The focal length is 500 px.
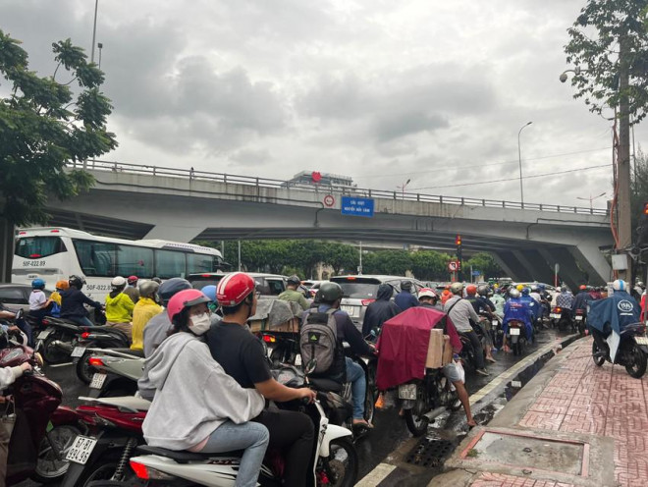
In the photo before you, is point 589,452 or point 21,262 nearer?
point 589,452

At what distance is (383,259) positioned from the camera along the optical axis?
75.2 meters

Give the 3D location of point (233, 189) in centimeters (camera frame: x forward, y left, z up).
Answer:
(2817, 509, 300)

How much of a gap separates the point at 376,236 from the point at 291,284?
31332mm

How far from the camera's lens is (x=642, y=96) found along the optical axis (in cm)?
1455

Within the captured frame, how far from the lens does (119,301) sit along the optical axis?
7.94 m

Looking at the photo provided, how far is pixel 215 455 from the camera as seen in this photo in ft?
8.85

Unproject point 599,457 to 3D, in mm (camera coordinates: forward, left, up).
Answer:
(4402, -2412, -1870)

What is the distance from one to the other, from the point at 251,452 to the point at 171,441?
430 millimetres

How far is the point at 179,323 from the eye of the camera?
279 centimetres

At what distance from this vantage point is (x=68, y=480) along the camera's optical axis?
2.83 meters

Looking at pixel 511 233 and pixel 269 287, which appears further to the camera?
pixel 511 233

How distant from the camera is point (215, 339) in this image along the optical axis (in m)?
2.81

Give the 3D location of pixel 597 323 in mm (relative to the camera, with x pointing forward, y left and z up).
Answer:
(8289, -4509, -1320)

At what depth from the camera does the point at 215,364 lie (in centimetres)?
264

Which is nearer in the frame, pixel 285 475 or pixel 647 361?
pixel 285 475

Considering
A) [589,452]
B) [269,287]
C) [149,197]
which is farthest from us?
[149,197]

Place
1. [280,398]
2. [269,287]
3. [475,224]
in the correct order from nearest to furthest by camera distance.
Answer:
[280,398] < [269,287] < [475,224]

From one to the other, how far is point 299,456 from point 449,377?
2.95 meters

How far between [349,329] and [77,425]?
97.2 inches

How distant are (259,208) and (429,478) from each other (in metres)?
26.8

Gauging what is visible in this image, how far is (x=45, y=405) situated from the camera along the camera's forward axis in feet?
11.9

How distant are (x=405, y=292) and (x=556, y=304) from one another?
1022 centimetres
